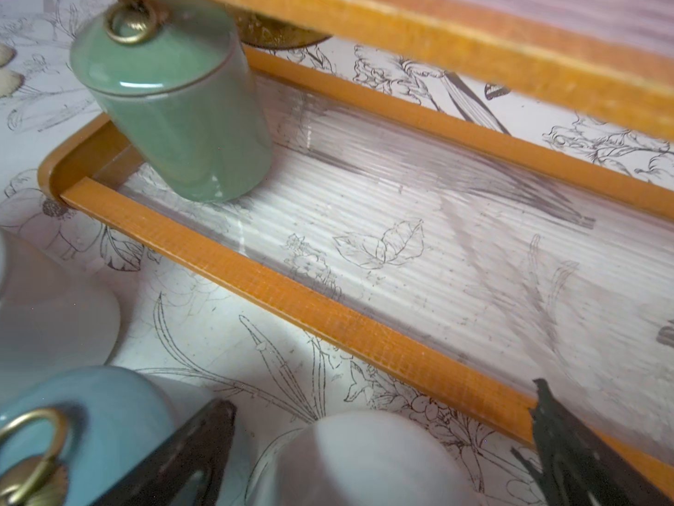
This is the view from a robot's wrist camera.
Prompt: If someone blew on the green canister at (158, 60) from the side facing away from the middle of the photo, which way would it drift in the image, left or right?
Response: right

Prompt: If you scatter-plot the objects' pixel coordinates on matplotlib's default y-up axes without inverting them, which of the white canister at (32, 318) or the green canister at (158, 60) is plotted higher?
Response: the white canister

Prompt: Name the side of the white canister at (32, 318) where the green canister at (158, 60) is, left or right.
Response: right

